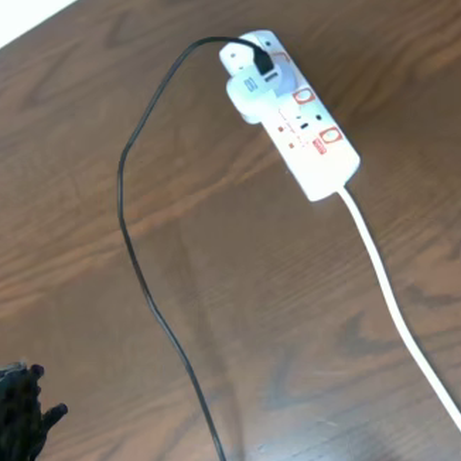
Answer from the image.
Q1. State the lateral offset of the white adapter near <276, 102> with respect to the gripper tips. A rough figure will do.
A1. right: 2 centimetres

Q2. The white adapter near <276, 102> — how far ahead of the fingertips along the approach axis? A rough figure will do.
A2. 41 centimetres

